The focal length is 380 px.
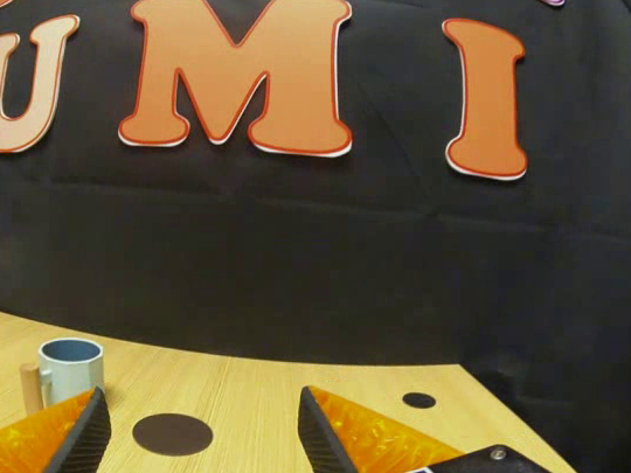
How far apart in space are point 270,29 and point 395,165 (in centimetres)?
29.1

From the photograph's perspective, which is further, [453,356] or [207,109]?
[453,356]

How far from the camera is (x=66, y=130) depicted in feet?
1.647

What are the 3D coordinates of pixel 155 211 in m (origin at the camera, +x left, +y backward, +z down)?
(0.243, -0.535, -0.044)

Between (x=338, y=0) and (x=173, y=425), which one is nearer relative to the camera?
(x=173, y=425)

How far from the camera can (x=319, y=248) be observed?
0.554 m

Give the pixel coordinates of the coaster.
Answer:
(171,433)

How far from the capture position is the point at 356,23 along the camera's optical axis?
1.581ft

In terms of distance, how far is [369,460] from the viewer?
0.093 m

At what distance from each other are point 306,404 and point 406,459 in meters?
0.052

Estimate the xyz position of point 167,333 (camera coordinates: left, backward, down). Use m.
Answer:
(0.244, -0.580, 0.191)

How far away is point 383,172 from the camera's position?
52.9 cm

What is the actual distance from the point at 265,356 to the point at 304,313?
111mm

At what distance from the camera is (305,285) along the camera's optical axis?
0.567 metres

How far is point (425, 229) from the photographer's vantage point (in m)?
0.550

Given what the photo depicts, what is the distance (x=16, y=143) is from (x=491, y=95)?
827 millimetres

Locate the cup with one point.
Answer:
[69,369]

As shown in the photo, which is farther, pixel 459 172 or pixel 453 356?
pixel 453 356

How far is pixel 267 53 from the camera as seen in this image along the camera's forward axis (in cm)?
48.7
